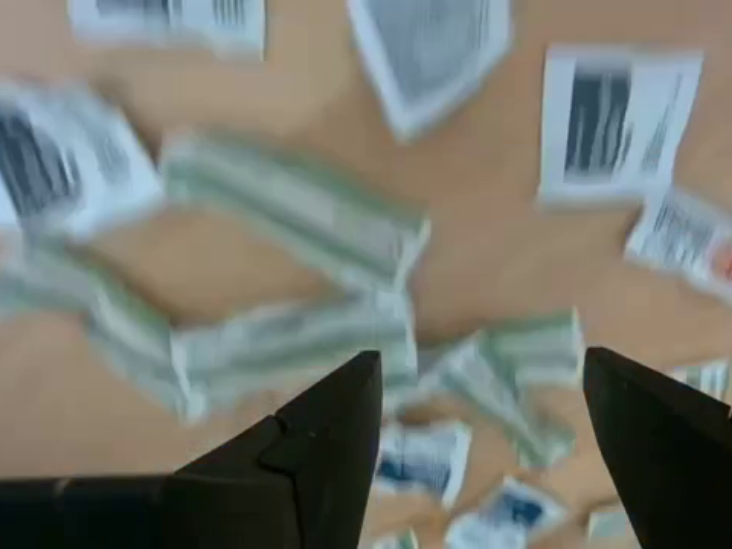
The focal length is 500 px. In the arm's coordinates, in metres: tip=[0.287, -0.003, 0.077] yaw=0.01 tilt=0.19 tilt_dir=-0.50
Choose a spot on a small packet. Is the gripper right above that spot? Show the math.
Small packet: at (41, 147)
Where the gripper would land: (427, 241)
Gap right in the image ≈ -0.119 m
Gap up in the image ≈ 0.038 m
Image right, in the arm's axes = (cos(yaw), sin(yaw)) = (cos(0.01), sin(0.01)) = (1.000, 0.010)
Image up, in the arm's axes = (-sin(yaw), cos(yaw)) = (-0.010, 1.000)
Move = gap right * image right + gap up * image up = -0.119 * (1.000, 0.010) + 0.038 * (-0.010, 1.000) = (-0.119, 0.037) m
Target = tip + move = (0.287, -0.003) + (-0.119, 0.037) = (0.168, 0.034) m
Distance to move = sqrt((-0.119)^2 + 0.037^2) = 0.125 m
Lined up (within 0.02 m)? 0.125 >= 0.02, so no
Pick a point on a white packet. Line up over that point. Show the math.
White packet: at (690, 241)
Where the gripper would land: (427, 241)
Gap right in the image ≈ 0.106 m
Gap up in the image ≈ -0.005 m
Image right, in the arm's axes = (cos(yaw), sin(yaw)) = (cos(0.01), sin(0.01)) = (1.000, 0.010)
Image up, in the arm's axes = (-sin(yaw), cos(yaw)) = (-0.010, 1.000)
Move = gap right * image right + gap up * image up = 0.106 * (1.000, 0.010) + (-0.005) * (-0.010, 1.000) = (0.106, -0.004) m
Target = tip + move = (0.287, -0.003) + (0.106, -0.004) = (0.393, -0.007) m
Distance to move = sqrt(0.106^2 + (-0.004)^2) = 0.106 m
Lined up before moving (within 0.02 m)? 0.106 >= 0.02, so no
